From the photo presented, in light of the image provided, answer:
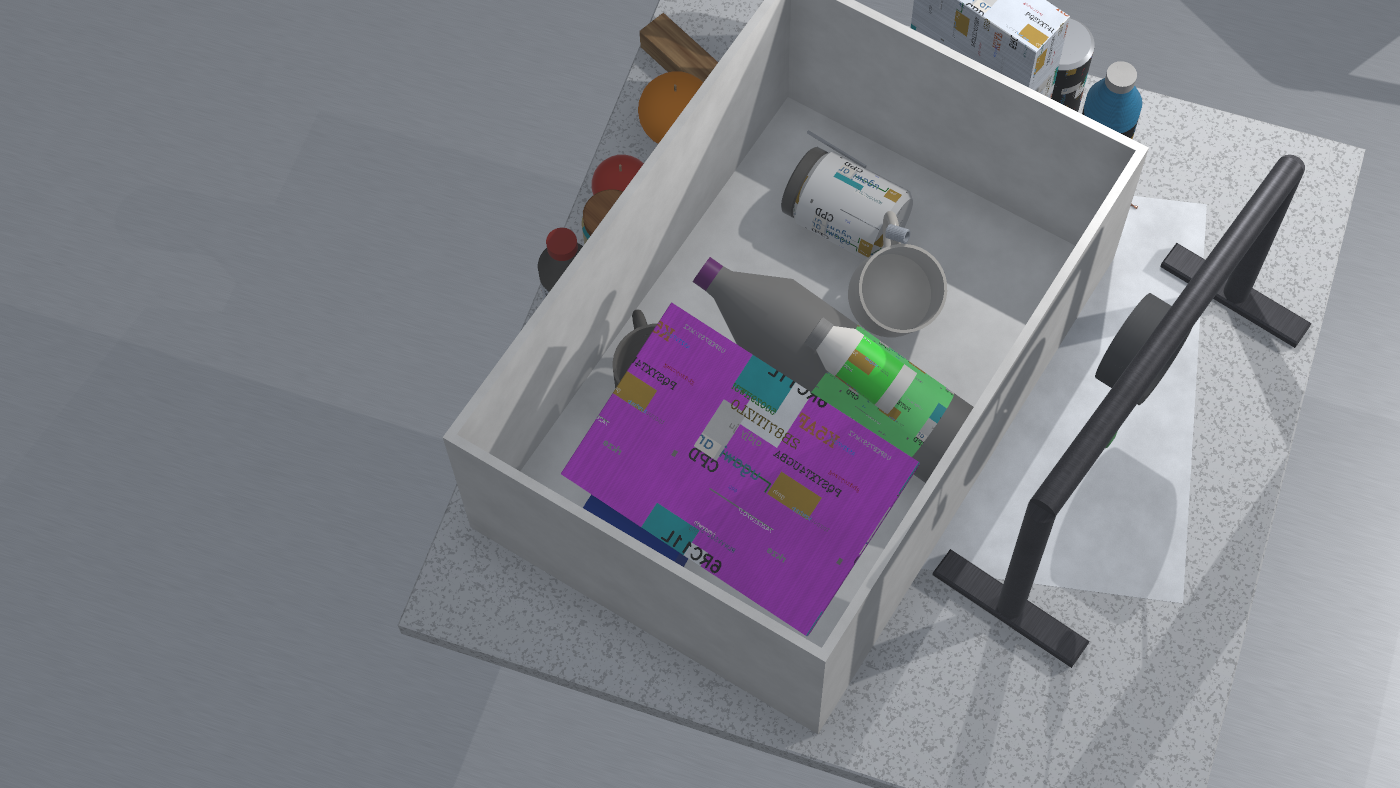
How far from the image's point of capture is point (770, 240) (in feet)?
7.543

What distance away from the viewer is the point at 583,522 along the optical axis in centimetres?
194.3

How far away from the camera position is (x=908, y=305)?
2231 millimetres

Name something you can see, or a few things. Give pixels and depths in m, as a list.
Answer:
- bottle (779, 343): 2.105 m
- cap (897, 233): 2.150 m

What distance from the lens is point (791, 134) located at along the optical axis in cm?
235.3

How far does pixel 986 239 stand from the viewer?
2.294 m

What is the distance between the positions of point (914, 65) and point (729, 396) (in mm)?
402

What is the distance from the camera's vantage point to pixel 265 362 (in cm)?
295.4

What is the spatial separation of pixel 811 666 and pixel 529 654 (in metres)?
0.333

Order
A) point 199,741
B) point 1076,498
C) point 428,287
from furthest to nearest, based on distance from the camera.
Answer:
1. point 428,287
2. point 199,741
3. point 1076,498

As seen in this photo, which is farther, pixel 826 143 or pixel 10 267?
pixel 10 267

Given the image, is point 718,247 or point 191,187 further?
point 191,187

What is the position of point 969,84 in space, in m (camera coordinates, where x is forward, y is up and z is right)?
(2.153, 0.304, 0.264)

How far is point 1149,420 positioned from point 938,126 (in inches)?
14.48

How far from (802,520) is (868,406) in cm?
14.5

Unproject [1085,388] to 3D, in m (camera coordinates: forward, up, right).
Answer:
(2.223, 0.006, 0.390)

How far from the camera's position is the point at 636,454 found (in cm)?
204.9

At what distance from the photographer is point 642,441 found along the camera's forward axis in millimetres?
2049
